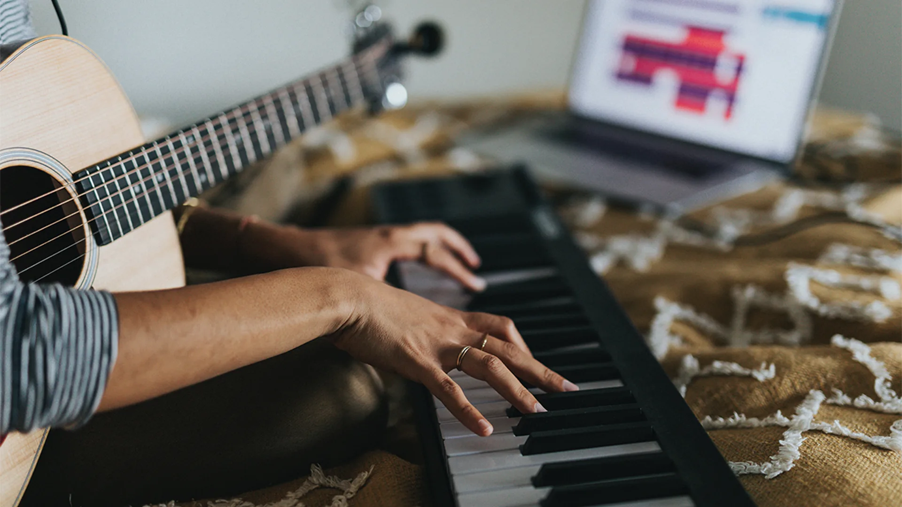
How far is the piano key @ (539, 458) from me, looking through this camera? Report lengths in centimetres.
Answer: 60 centimetres
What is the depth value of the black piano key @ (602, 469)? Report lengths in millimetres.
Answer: 590 millimetres
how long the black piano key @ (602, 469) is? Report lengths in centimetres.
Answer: 9 centimetres
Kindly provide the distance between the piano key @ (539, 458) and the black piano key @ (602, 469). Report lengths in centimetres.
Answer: 4 centimetres
